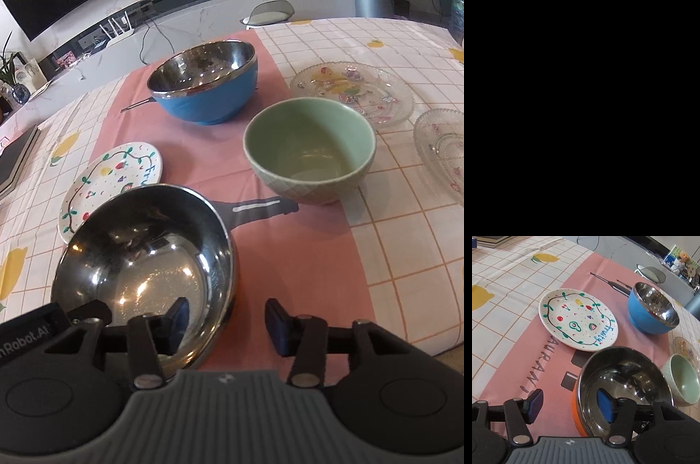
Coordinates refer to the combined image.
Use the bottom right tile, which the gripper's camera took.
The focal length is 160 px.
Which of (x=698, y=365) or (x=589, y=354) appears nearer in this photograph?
(x=589, y=354)

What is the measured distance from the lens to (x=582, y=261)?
1.382 feet

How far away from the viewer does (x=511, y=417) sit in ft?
0.237

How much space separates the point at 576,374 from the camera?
219 millimetres

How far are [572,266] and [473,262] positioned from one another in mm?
246

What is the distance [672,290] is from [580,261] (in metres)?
1.503

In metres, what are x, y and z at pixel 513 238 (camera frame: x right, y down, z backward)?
(-0.217, -0.359, -0.389)

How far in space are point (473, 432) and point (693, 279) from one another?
6.913 ft

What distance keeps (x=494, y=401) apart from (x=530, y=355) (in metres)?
0.077

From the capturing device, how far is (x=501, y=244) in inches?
13.50

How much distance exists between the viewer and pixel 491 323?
0.680ft

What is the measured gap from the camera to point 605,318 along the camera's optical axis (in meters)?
0.297

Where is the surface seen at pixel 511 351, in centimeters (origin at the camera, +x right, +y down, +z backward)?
(-9.7, 0.2, -19.9)

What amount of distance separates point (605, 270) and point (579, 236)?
1.256 meters

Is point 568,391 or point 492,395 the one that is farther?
point 568,391

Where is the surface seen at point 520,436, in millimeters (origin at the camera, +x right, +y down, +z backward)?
(-27, 37, -58)

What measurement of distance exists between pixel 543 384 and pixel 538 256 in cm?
33.1

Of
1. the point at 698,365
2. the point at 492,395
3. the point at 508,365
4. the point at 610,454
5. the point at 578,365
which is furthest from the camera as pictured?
the point at 698,365

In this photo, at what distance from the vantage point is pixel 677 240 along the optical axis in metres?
1.260

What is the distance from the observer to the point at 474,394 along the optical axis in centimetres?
15.0

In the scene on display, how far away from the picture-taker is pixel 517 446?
2.08 inches

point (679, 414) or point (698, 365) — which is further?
point (698, 365)

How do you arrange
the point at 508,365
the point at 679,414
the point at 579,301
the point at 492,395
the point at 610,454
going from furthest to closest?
the point at 579,301 > the point at 508,365 > the point at 492,395 > the point at 679,414 > the point at 610,454
